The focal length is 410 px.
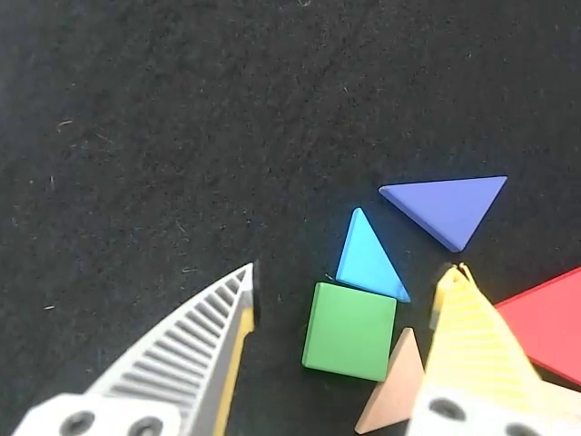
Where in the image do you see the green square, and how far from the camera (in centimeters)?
[349,330], 17.3 centimeters

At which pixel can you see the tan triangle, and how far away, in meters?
(392, 386), 0.173 meters

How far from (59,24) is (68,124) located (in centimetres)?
4.8

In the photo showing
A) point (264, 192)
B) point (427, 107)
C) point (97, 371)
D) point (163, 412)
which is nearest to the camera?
point (163, 412)

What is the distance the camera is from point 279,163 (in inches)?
7.56

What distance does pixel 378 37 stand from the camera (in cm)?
21.6

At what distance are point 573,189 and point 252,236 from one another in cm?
17.2

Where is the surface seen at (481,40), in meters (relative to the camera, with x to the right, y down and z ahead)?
(0.110, -0.094, 0.228)

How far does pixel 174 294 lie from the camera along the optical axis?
172 millimetres

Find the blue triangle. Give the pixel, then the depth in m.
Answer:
(368, 259), 0.182 m

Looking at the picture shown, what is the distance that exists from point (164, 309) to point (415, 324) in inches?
4.36

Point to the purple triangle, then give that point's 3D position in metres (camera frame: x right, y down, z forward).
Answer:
(447, 207), at (0.078, -0.002, 0.195)

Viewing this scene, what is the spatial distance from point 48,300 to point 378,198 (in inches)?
5.83

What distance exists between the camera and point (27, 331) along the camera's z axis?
0.160 meters

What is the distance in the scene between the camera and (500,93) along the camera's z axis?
0.223 m

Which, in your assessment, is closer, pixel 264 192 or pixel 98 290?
pixel 98 290

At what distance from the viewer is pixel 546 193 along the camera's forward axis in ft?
0.706

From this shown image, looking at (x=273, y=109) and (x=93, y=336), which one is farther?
(x=273, y=109)

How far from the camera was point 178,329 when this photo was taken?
0.340 ft

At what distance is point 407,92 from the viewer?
0.212 metres

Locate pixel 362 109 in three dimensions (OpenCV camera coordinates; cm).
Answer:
(4.1, -5.1, 20.6)
